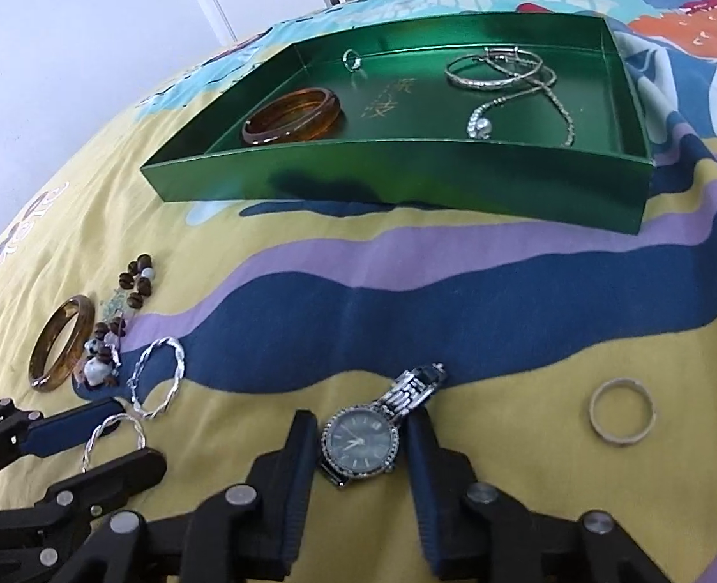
Is point (348, 103) nearer the camera than point (182, 438), or is it the reverse? Tell me briefly.
Answer:
Point (182, 438), it seems.
What distance is point (331, 29) from the camera at? Report lengths in inches. Tell me briefly.
Answer:
The depth is 19.1 in.
Point (49, 229) is how far from the camera? Report lengths in inches. Tell me briefly.
Answer:
The depth is 15.7 in.
checking depth order, point (193, 452) or point (649, 53) nearer the camera? Tell me briefly.
Answer:
Point (193, 452) is in front.
Kindly provide the distance between point (649, 53) and point (348, 103). Report lengths in inches. Tell me briefly.
Answer:
The distance is about 8.8 in.
Estimate how far point (49, 229) lies from point (331, 29) in the physical scene. Report lengths in inches. Tell me briefly.
Answer:
19.0 in
distance camera point (225, 441)
Report lengths in inches. Tell me briefly.
Answer:
The depth is 4.8 in.
If I drew a straight line from point (182, 438) to point (193, 452), how long would it be? Report lengths in inches. Tell me briefly.
Answer:
Looks like 0.4 in.
